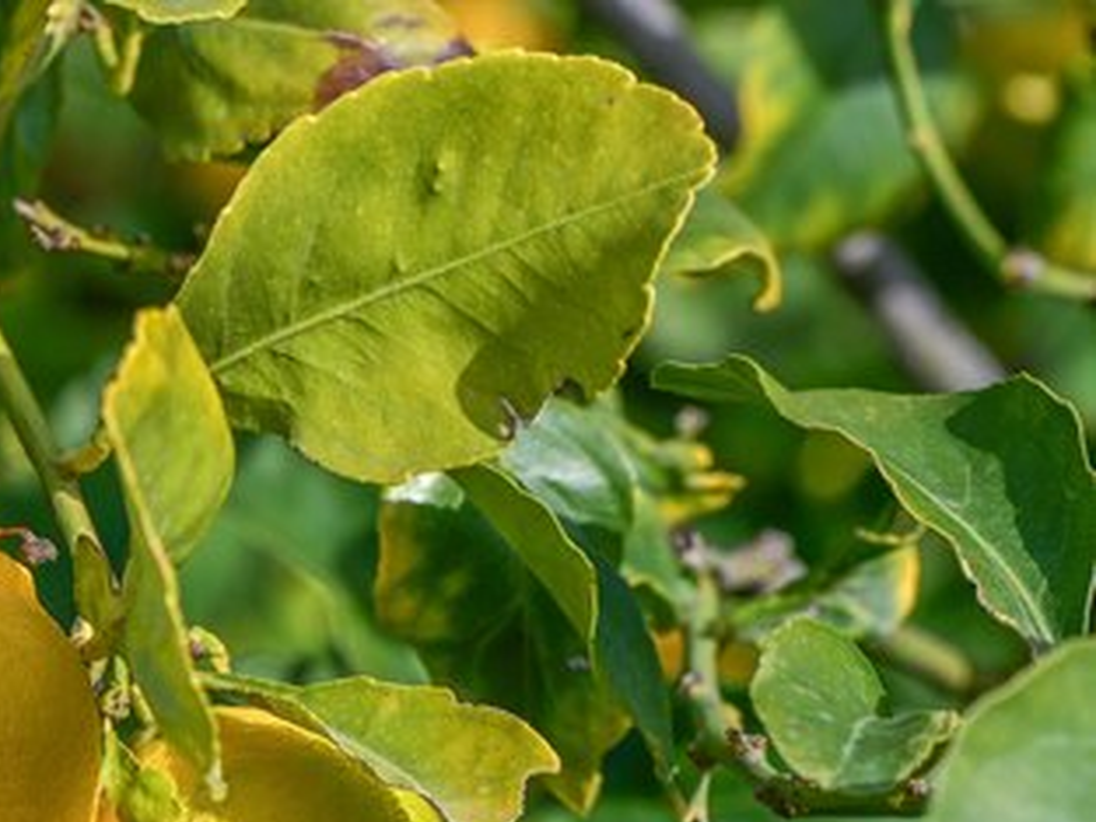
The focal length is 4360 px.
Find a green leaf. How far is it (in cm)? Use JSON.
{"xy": [446, 257], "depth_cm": 70.1}
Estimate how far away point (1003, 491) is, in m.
0.729
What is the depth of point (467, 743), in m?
0.678
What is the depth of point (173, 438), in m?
0.653
